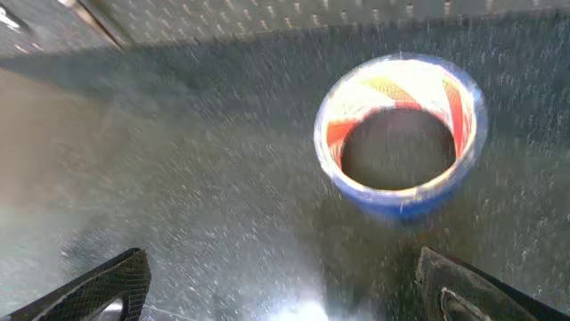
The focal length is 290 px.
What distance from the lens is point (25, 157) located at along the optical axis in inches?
15.61

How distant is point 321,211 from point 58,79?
0.464 m

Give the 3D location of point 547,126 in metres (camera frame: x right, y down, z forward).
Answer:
(0.162, -0.023, 0.178)

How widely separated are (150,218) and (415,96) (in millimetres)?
246

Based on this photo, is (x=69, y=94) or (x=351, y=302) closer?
(x=351, y=302)

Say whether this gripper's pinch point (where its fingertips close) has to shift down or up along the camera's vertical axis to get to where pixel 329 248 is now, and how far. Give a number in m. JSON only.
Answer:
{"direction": "down", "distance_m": 0.028}

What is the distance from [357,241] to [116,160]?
272mm

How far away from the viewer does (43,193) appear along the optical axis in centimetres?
35.0

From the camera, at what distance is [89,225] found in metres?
0.300

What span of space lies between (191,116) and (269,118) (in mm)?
89

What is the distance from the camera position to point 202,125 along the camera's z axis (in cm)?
28.9

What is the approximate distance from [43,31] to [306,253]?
0.475 m

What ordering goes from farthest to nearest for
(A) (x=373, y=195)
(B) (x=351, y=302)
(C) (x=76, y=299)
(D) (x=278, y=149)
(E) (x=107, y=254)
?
(E) (x=107, y=254) > (D) (x=278, y=149) > (B) (x=351, y=302) > (A) (x=373, y=195) > (C) (x=76, y=299)

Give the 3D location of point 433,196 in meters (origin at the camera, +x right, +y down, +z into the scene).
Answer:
(0.074, 0.016, 0.144)

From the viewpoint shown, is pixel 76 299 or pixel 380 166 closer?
pixel 76 299

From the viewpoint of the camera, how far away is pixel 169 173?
0.931ft

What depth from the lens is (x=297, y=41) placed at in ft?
0.918

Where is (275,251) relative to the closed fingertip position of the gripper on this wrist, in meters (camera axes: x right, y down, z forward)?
(-0.006, 0.034, 0.116)

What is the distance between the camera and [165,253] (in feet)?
0.826

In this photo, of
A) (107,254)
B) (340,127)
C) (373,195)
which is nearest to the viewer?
(373,195)

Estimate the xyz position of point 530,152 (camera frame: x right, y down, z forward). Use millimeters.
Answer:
(150, -6, 176)

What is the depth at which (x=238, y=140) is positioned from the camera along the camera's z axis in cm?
26.6

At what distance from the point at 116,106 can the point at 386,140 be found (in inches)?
12.56

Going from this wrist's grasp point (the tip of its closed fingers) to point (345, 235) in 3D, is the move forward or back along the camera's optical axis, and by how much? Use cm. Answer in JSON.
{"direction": "forward", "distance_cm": 10.2}

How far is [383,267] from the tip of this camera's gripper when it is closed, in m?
0.112

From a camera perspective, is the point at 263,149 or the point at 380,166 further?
the point at 263,149

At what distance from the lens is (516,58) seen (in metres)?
0.198
